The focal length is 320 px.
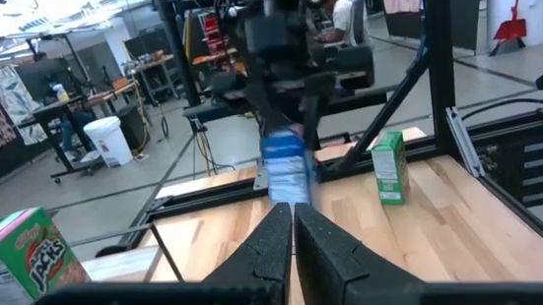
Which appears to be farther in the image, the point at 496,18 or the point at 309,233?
the point at 496,18

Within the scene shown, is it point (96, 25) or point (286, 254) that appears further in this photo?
point (96, 25)

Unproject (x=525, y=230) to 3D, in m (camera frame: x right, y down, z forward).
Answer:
(0.370, 0.114, 0.468)

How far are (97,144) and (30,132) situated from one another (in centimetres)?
216.5

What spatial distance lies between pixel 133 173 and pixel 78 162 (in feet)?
3.781

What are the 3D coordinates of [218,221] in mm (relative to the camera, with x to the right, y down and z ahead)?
(-122, 158, 720)

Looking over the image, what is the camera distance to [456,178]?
24.68 inches

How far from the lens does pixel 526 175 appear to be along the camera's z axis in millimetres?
713

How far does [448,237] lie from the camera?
49.7 cm

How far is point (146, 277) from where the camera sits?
37.7 cm

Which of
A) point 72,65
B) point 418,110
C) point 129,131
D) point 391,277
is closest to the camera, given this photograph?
point 391,277

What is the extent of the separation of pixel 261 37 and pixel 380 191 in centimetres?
40.2

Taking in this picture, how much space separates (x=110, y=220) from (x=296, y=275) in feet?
9.000

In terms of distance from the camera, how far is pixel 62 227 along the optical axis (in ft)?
9.532

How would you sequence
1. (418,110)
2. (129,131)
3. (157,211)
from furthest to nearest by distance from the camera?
(129,131) → (418,110) → (157,211)

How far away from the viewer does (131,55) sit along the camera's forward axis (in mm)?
5225

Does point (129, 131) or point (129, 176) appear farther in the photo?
point (129, 131)

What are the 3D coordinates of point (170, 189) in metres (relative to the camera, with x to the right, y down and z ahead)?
(-0.298, 0.110, 0.933)

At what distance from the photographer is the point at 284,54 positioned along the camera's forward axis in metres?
0.341

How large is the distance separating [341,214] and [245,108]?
316 mm

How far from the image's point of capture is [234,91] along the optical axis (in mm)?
379

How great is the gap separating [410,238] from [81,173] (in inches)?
184.83

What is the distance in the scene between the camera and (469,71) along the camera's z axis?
3.829 m
